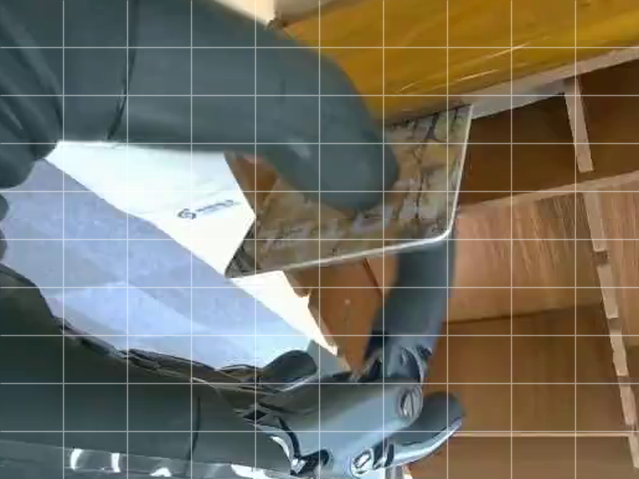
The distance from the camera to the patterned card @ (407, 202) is 0.113 m.
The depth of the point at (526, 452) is 0.221 m.
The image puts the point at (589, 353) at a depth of 0.205 m.
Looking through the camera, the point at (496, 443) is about 0.230 m away.
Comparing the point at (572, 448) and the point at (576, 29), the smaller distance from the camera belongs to the point at (576, 29).
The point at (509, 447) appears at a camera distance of 0.226 m.
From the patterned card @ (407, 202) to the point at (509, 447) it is 0.164 m.
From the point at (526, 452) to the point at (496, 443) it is 0.013 m.
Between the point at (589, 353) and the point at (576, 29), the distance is 0.134 m.
